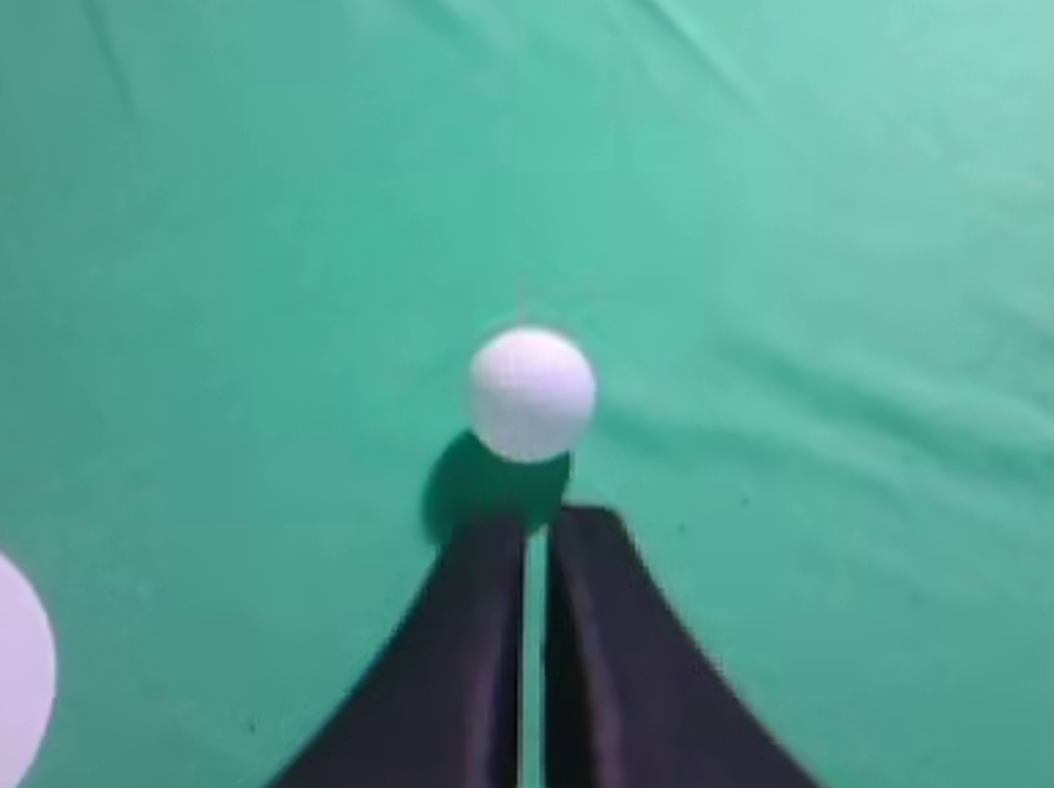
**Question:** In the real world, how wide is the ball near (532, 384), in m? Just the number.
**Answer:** 0.037

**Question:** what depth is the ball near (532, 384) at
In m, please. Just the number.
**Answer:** 0.394

